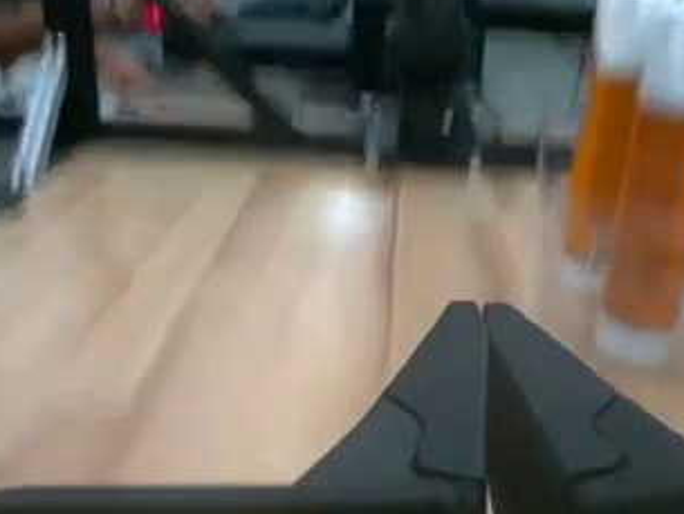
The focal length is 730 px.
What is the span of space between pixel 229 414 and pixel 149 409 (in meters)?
0.043

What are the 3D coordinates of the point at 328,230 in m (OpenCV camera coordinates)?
(-0.010, -0.023, 0.614)

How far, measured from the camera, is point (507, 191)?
70.7 centimetres

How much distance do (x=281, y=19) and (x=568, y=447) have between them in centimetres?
116.0

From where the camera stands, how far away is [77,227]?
606 mm

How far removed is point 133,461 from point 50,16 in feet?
1.702

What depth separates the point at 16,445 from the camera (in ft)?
1.246

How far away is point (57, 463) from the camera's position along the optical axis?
0.369 m

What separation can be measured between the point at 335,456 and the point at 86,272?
50.7cm

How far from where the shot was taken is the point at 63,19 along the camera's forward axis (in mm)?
725

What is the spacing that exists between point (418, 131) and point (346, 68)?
1.203 feet

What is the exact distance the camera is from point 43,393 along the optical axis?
41.5 centimetres

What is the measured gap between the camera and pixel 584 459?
0.062 m

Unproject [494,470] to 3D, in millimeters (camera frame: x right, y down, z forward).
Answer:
(19, 26, 88)

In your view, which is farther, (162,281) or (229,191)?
(229,191)

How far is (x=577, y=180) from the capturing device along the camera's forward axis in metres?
0.469

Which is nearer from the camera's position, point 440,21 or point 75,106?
point 440,21

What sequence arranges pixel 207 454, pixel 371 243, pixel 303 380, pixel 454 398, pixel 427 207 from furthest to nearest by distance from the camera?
pixel 427 207 > pixel 371 243 > pixel 303 380 > pixel 207 454 > pixel 454 398

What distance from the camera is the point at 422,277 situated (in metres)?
0.545

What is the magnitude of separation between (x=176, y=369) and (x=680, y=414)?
293 millimetres

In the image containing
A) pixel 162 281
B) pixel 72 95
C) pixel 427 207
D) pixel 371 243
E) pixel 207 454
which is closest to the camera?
pixel 207 454

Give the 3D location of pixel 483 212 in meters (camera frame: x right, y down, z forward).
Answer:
(0.131, -0.041, 0.658)

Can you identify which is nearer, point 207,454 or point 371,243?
point 207,454
